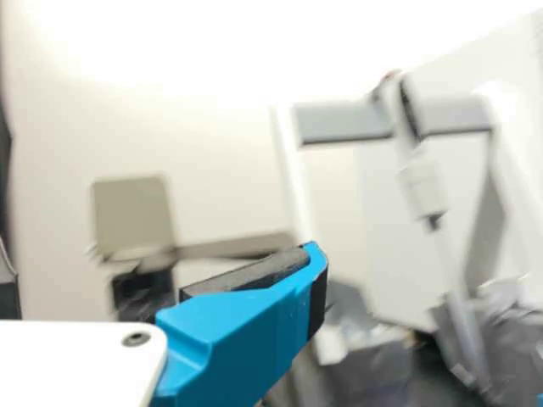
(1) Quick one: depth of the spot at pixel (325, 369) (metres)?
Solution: 0.354 m from the camera.
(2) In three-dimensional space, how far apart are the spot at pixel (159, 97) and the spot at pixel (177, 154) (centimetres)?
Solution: I'd say 16.3 cm.
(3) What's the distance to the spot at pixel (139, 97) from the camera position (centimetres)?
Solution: Somewhere near 99.3 cm.
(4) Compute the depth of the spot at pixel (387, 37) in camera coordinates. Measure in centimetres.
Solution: 111.3 cm or so.
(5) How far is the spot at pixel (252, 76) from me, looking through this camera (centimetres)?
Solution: Roughly 104.6 cm from the viewpoint.
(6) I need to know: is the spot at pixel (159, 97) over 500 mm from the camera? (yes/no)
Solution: yes
